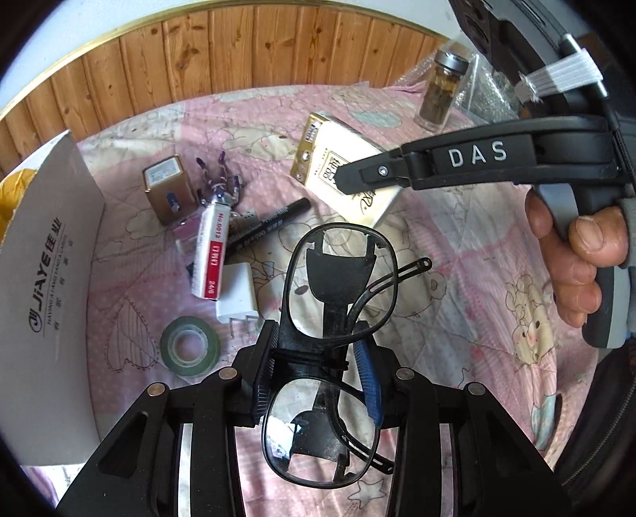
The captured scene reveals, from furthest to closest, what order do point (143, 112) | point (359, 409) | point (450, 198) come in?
point (143, 112) > point (450, 198) > point (359, 409)

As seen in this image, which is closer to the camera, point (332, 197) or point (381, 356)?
point (381, 356)

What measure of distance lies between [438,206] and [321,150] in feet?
0.675

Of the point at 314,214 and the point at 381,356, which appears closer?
the point at 381,356

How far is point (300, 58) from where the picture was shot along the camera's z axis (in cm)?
40.7

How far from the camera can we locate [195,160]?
0.276m

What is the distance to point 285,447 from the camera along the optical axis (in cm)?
8.4

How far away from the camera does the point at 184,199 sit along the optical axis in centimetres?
21.8

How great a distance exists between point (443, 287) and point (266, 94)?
475 millimetres

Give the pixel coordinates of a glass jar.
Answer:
[441, 92]

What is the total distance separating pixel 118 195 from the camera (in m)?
0.237

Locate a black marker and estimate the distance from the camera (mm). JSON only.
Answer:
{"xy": [270, 227], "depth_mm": 222}

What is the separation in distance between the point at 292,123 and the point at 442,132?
323mm

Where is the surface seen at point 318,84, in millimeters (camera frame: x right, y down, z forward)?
(10, -434, 481)

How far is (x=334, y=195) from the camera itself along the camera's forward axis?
15.4cm

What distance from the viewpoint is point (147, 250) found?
20.2cm

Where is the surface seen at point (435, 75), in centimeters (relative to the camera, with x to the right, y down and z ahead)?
(24.0, -37.4, 33.6)

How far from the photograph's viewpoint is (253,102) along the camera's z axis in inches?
15.18

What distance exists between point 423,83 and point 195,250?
72.9 centimetres

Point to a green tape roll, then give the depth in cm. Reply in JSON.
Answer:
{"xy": [191, 346], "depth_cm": 16.4}

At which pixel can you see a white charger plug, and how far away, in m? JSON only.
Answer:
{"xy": [237, 298], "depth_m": 0.171}
